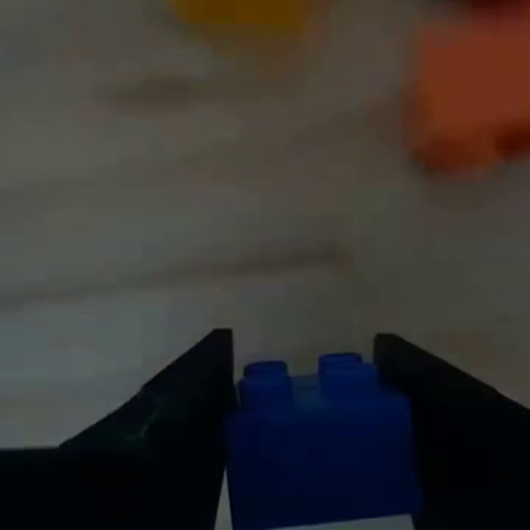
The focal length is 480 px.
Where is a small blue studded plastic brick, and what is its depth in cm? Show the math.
Location: (320, 429)
Edge pixels: (228, 448), (411, 430)
Apparent span = sqrt((411 - 228)**2 + (448 - 430)**2) = 184 px
Real span ~ 3.0 cm
Distance = focal length * real span / apparent span = 480 * 3.0 / 184 = 7.8 cm
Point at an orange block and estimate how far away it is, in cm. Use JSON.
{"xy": [518, 80], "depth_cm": 8.3}
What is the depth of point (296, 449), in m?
0.077
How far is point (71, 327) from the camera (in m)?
0.136
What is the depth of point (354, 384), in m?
0.084
